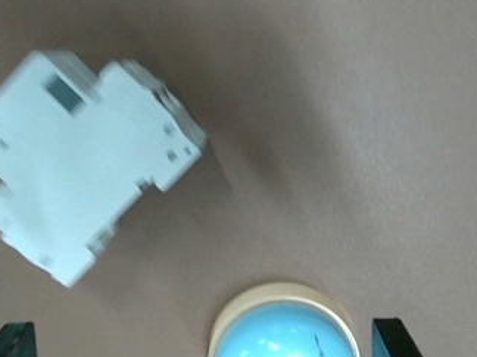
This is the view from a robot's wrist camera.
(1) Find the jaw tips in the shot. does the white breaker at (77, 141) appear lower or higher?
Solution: higher
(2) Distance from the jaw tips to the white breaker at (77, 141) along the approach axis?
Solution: 43 millimeters
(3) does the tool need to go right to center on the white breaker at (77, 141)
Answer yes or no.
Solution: no
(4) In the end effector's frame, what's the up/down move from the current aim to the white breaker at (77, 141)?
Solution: up 48 millimeters
